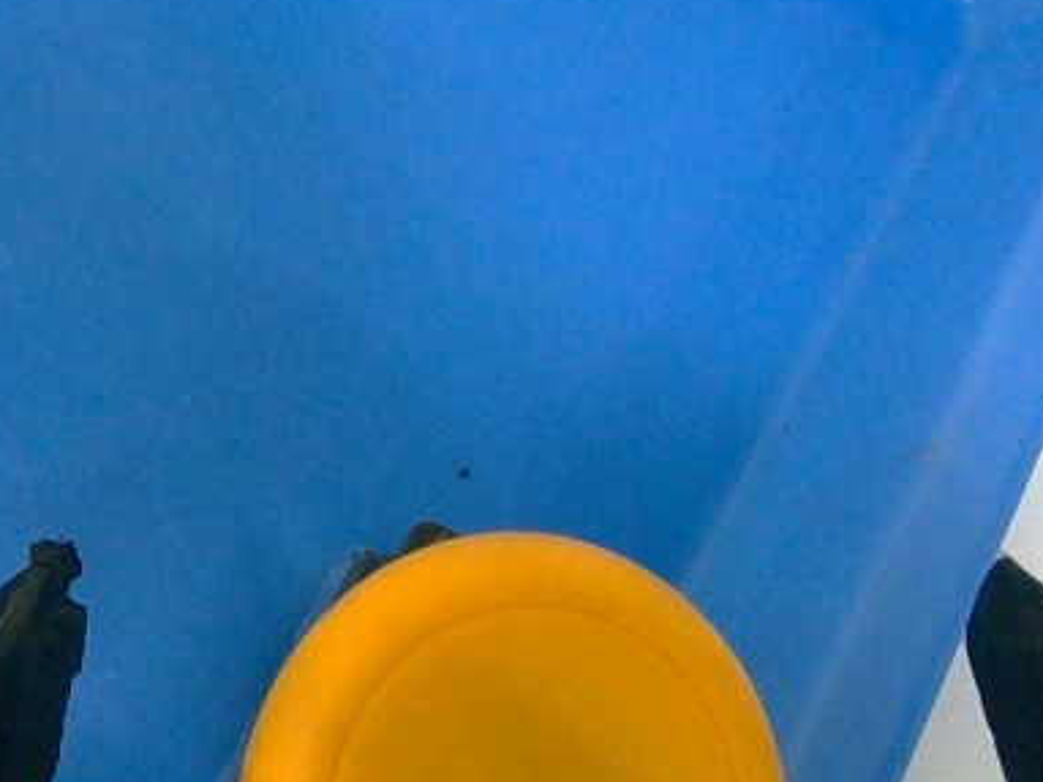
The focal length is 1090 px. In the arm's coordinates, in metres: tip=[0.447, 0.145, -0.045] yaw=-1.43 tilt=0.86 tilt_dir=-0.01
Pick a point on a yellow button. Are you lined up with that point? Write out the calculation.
Yellow button: at (513, 764)
Going straight down, the gripper lands at: (522, 604)
Error right in the image ≈ -0.008 m
Error up in the image ≈ -0.013 m
Image right, in the arm's axes = (cos(yaw), sin(yaw)) = (cos(-1.43), sin(-1.43)) = (0.140, -0.990)
Image up, in the arm's axes = (-sin(yaw), cos(yaw)) = (0.990, 0.140)
Move = error right × image right + error up × image up = -0.008 × (0.140, -0.990) + (-0.013) × (0.990, 0.140) = (-0.014, 0.006) m
Target = tip + move = (0.447, 0.145) + (-0.014, 0.006) = (0.433, 0.151) m
Distance to move = √((-0.014)² + 0.006²) = 0.015 m
Lined up (within 0.02 m)? 0.015 < 0.02, so yes
